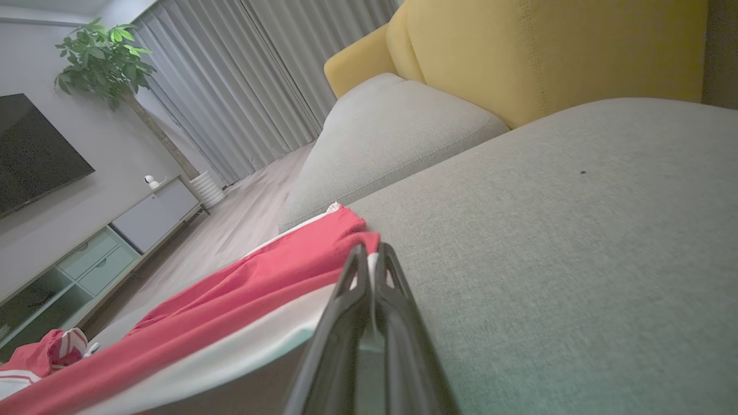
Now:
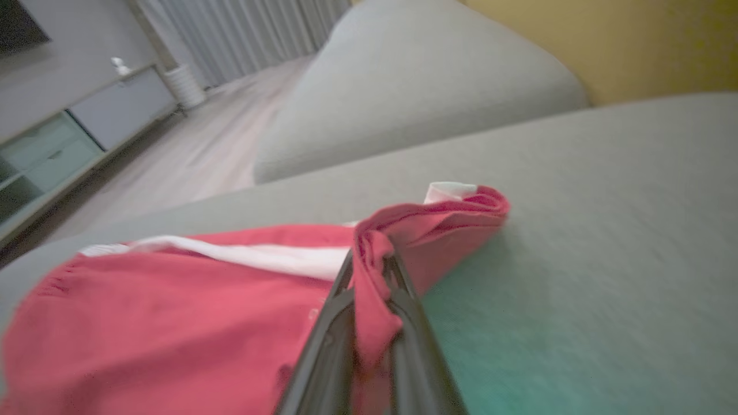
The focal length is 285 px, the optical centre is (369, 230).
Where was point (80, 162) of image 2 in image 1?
[122, 266]
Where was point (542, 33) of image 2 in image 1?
[473, 93]
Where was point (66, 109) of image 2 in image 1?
[109, 223]
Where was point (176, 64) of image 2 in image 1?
[197, 172]
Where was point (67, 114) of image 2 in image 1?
[110, 228]
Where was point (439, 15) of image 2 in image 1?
[401, 96]
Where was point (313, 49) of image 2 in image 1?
[311, 139]
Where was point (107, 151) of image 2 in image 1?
[144, 254]
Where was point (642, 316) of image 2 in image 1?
[485, 225]
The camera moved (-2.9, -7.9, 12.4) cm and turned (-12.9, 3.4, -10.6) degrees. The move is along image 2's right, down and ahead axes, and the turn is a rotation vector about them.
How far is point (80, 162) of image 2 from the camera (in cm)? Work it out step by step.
Same point in image 1: (122, 266)
Lens distortion: too large to triangulate
Estimated depth ≈ 170.4 cm
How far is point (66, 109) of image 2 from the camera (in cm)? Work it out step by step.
Same point in image 1: (109, 223)
Lens distortion: too large to triangulate
Estimated depth ≈ 164.6 cm
